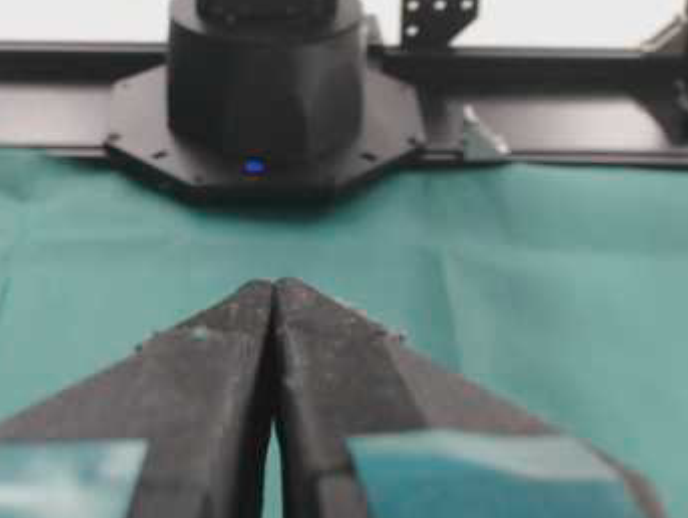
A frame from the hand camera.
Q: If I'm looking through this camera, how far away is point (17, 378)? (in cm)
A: 59.2 cm
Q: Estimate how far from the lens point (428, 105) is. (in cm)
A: 88.0 cm
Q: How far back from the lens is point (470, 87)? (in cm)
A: 90.9 cm
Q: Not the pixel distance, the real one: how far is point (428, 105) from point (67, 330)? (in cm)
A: 34.6 cm
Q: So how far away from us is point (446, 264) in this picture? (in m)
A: 0.701 m
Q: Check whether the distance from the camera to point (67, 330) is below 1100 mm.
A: yes
